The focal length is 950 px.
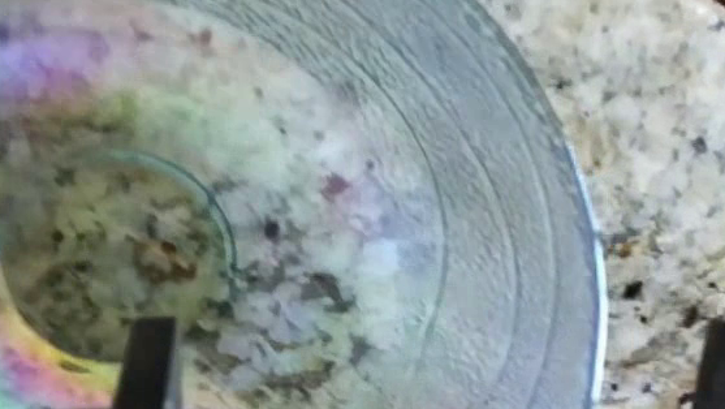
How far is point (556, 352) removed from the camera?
0.289m

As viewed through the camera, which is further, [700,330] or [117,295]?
[700,330]

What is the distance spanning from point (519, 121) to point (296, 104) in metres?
0.101

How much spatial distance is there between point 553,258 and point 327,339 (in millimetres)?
119

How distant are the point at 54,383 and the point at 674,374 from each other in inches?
9.95

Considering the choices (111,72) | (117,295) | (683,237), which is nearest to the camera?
(111,72)

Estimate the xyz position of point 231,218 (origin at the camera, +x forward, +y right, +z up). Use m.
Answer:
(0.351, -0.049, -0.005)

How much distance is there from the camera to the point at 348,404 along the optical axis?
381 mm

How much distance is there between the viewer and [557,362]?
290 millimetres

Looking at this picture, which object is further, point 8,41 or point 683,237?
point 683,237

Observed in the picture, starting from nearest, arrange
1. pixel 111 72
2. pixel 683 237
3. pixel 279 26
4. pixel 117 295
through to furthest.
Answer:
pixel 279 26 < pixel 111 72 < pixel 117 295 < pixel 683 237

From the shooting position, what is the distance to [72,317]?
354 mm

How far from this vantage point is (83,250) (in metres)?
0.347

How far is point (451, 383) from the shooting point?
0.327m

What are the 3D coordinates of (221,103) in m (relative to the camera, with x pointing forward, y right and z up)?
(0.336, -0.050, 0.035)

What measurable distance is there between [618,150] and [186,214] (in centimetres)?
16.2

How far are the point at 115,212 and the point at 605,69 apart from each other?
0.605ft

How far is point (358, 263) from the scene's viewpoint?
1.193 ft

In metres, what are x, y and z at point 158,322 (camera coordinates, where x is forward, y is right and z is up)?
(0.146, -0.032, -0.018)

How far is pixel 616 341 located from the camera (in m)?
0.396

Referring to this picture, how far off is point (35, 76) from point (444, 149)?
14.2cm

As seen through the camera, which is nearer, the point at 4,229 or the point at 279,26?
the point at 279,26

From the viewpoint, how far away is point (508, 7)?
345mm
